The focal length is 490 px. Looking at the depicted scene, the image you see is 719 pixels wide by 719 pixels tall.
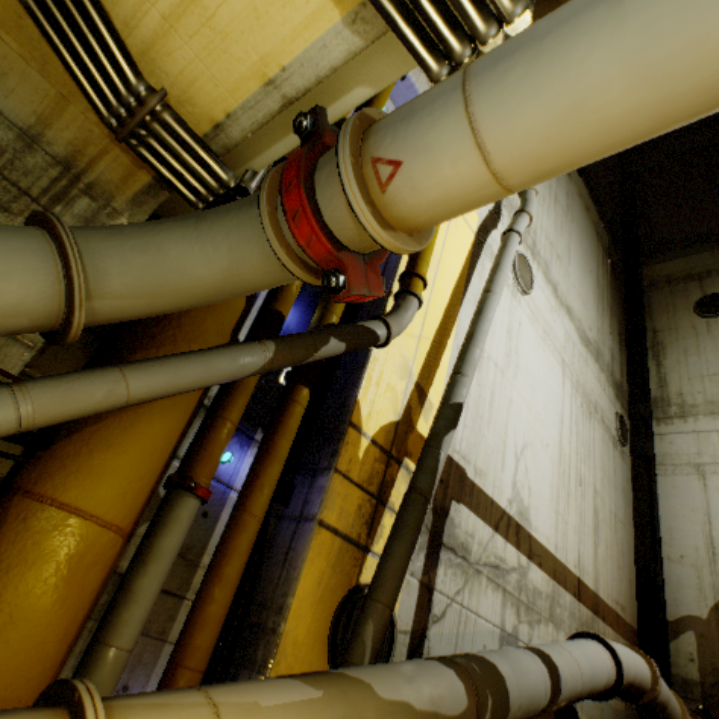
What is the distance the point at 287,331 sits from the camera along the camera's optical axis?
4773 millimetres

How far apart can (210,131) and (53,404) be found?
5.29 feet

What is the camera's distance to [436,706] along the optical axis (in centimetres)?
291

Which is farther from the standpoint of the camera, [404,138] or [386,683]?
[386,683]

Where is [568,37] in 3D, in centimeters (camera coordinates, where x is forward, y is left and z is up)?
(143, -62, 96)

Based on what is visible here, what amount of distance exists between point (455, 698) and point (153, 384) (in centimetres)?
267

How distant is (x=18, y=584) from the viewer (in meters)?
2.29

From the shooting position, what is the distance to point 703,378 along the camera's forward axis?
12321mm

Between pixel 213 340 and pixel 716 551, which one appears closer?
pixel 213 340

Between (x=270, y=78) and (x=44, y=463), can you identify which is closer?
(x=270, y=78)

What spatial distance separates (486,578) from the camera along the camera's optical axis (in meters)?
5.93

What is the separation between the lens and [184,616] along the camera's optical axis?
355 cm

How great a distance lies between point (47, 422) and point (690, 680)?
11.9 meters

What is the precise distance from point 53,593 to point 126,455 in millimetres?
714

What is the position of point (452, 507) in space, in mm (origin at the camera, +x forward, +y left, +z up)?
(5642, -1080, -1698)

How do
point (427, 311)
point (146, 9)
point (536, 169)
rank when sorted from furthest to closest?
point (427, 311), point (146, 9), point (536, 169)

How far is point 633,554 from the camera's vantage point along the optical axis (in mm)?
10794

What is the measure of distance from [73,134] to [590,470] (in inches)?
389

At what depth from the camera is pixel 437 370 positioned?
233 inches

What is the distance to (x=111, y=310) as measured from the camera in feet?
7.92

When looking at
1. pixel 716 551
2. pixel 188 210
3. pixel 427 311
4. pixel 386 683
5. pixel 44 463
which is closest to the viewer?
pixel 44 463

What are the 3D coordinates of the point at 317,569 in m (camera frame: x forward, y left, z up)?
(3.98, 0.34, -1.70)

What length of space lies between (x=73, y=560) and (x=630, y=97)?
3032 mm
